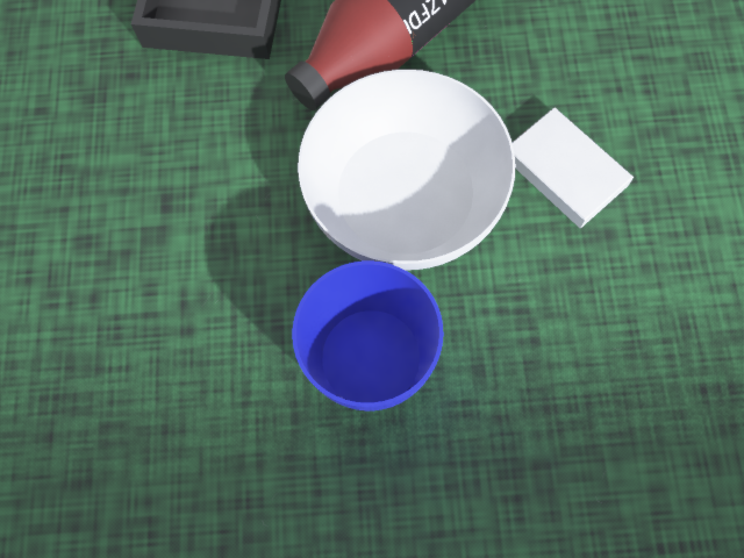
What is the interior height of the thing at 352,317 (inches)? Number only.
2.3

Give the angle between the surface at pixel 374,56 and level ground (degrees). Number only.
63

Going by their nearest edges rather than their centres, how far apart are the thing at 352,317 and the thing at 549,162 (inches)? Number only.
4.8

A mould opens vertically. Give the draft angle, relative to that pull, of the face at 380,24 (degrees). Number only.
59

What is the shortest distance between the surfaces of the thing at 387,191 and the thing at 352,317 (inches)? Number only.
0.4

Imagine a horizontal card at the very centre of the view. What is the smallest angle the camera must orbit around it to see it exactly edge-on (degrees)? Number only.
71

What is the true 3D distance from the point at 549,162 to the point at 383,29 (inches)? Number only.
5.4

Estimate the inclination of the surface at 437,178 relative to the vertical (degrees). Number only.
90

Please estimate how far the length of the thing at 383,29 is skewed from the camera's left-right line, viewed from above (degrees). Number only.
45

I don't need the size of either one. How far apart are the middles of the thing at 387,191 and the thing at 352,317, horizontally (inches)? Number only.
4.6

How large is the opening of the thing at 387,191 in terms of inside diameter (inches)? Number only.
5.1

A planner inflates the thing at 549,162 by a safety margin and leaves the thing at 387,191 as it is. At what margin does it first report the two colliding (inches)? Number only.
0.4

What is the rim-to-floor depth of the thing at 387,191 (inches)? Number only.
1.6

